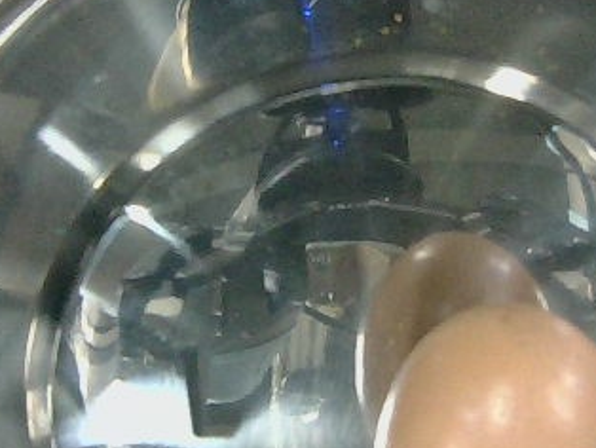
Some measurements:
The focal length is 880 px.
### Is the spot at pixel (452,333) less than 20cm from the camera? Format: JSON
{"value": true}

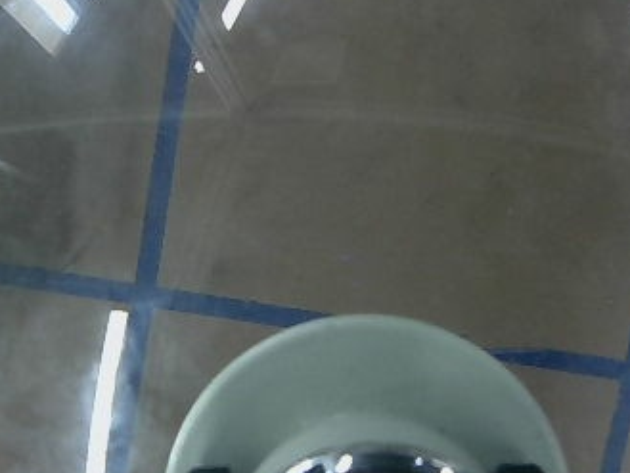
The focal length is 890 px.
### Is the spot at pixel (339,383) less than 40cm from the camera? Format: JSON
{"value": true}

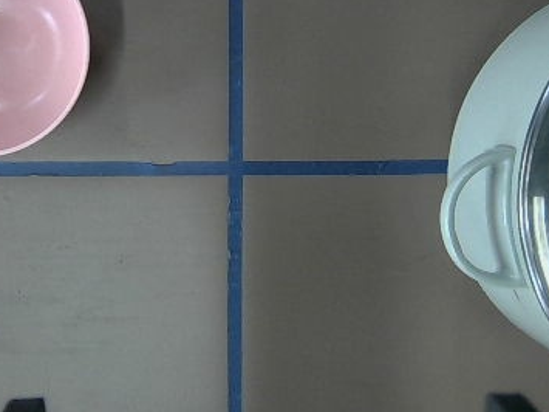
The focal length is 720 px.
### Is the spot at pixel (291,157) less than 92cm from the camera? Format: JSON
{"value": true}

